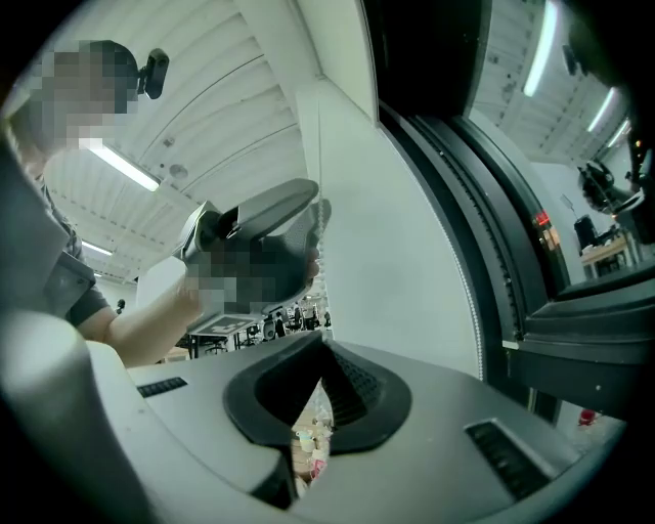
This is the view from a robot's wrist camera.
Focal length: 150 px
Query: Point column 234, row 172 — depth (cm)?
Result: 148.0 cm, roughly.
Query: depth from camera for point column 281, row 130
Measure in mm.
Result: Depth: 1162 mm.
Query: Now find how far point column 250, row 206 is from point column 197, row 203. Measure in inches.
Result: 96.2 in or so.
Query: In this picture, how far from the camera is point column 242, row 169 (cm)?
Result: Point column 242, row 169 sits about 146.6 cm away.
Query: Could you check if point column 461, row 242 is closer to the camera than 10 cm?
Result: No.
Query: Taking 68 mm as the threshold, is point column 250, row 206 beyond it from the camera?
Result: Yes.
